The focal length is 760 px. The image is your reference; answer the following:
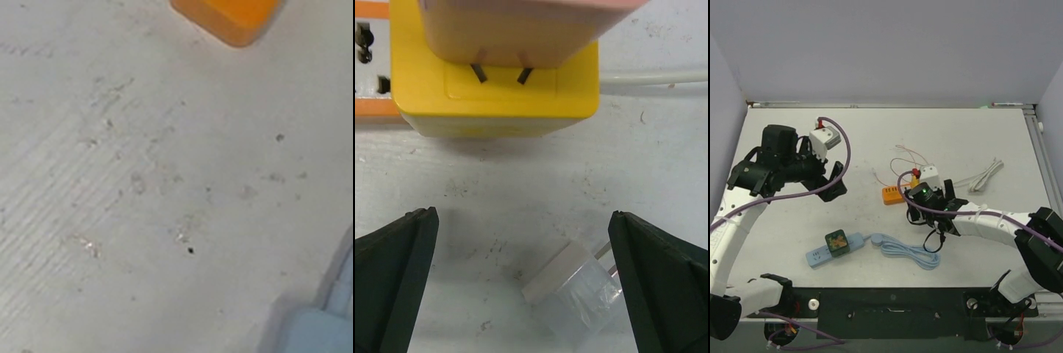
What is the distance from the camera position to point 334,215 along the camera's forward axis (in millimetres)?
389

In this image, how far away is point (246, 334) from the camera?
378 mm

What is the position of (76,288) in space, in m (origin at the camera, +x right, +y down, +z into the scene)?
(-0.049, 0.056, 0.374)

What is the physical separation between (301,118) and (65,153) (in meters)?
0.120

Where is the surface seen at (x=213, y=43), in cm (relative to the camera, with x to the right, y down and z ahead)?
(1.9, -6.7, 39.4)

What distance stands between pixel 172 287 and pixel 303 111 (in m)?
0.112

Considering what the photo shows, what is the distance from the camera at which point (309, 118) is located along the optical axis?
15.51 inches

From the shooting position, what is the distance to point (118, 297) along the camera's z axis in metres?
0.375

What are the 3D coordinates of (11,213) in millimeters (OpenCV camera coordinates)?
(-80, 19, 376)

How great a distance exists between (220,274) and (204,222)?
0.028 meters

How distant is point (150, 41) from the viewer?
39.2cm

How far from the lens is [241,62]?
0.394 metres

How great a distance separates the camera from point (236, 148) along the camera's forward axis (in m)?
0.389

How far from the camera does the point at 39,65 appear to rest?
0.386 m

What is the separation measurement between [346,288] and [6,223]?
170mm

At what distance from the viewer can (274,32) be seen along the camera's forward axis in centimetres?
39.8

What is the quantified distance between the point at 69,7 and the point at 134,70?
1.74 inches
